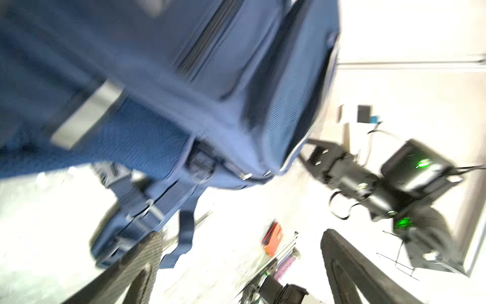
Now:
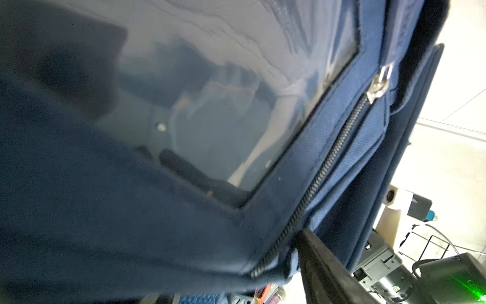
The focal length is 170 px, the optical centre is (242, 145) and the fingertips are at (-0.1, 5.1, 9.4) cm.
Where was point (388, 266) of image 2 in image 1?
[345, 164]
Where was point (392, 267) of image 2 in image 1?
[349, 164]
